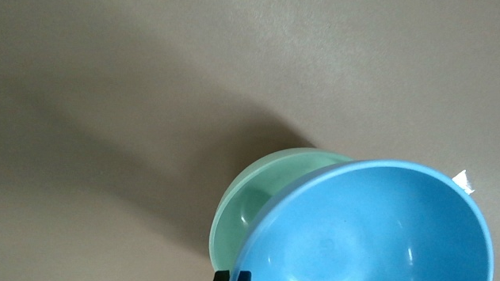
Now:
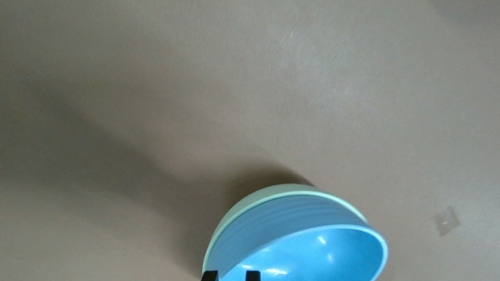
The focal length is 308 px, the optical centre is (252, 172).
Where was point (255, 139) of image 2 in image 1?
[262, 102]
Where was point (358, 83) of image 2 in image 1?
[370, 38]
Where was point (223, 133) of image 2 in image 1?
[228, 96]
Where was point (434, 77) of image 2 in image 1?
[450, 31]
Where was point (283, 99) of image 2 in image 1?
[291, 57]
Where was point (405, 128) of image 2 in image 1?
[419, 87]
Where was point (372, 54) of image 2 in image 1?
[384, 5]
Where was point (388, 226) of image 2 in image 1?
hidden
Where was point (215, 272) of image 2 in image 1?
on the gripper
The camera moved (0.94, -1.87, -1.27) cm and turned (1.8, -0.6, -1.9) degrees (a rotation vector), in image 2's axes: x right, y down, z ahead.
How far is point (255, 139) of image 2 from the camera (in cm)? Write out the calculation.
Same point in image 1: (262, 102)
Lens distortion: small
Without the rotation = (262, 102) rotated by (-1.8, 0.6, 1.9) degrees = (267, 112)
Shift in y = 112 - 139 = -27 px
Pixels from centre = 112 - 172 = -60 px
Depth = (focal length * move down - pixels from centre * move ahead) / shift = (308 * (-1.87) - (-60) * (-1.27)) / (-27) = (-575.96 - 76.2) / (-27) = -652.16 / (-27) = 24.2 cm
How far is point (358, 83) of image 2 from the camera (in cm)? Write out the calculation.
Same point in image 1: (370, 38)
Lens distortion: small
Without the rotation = (370, 38) rotated by (-1.8, 0.6, 1.9) degrees = (376, 53)
Shift in y = 53 - 83 = -30 px
Pixels from centre = 53 - 172 = -119 px
Depth = (focal length * move down - pixels from centre * move ahead) / shift = (308 * (-1.87) - (-119) * (-1.27)) / (-30) = (-575.96 - 151.13) / (-30) = -727.09 / (-30) = 24.2 cm
